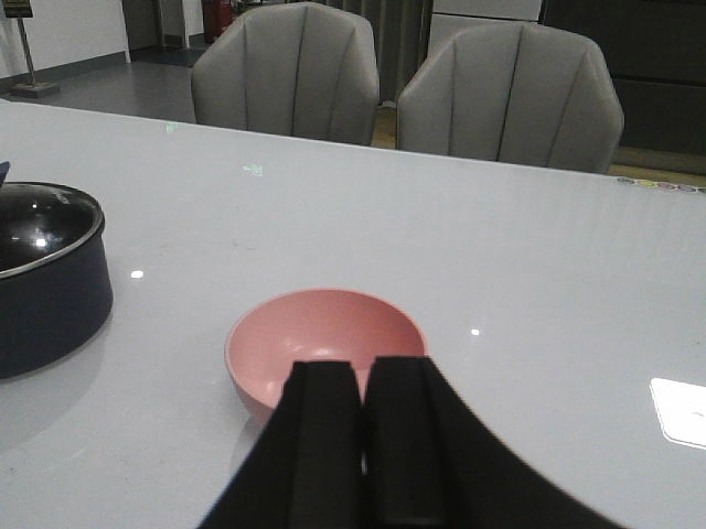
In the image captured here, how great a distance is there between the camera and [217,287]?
20.51 inches

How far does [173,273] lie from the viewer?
0.538m

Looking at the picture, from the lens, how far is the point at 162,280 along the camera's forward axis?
1.723 feet

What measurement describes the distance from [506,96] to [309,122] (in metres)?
0.498

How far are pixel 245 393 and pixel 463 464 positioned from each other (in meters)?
0.263

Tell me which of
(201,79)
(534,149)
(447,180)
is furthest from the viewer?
(201,79)

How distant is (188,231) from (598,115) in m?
0.908

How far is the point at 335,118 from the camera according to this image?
1.364 meters

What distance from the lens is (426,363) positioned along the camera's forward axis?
0.111m

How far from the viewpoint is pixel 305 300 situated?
0.411 m

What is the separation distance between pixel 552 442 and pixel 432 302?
0.575 feet

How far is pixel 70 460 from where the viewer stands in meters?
0.343

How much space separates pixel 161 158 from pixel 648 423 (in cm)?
70.8

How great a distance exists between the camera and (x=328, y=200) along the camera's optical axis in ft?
2.347

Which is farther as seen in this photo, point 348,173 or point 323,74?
point 323,74

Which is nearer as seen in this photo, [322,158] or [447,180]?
[447,180]

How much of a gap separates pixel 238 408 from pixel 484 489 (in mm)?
339

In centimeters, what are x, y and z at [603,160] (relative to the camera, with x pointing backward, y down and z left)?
(-113.7, -18.9, -52.7)

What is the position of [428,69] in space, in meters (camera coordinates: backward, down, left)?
(-1.237, -0.412, -0.177)

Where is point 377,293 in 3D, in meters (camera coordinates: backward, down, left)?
(-0.526, 0.041, -0.027)

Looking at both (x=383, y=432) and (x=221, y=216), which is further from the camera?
(x=221, y=216)

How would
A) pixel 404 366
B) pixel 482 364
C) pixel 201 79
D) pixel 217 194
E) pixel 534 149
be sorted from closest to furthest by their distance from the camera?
pixel 404 366 < pixel 482 364 < pixel 217 194 < pixel 534 149 < pixel 201 79

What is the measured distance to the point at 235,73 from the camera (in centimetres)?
139.5
